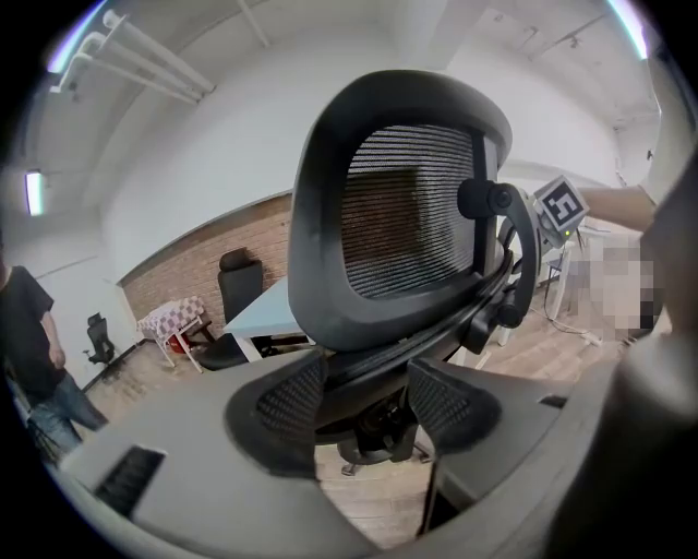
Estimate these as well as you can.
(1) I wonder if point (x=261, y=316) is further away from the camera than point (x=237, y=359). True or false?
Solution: False.
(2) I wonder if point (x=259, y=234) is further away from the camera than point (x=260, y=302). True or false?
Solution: True.
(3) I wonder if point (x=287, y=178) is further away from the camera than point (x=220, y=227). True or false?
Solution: False.
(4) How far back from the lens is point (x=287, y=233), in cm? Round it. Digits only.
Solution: 125
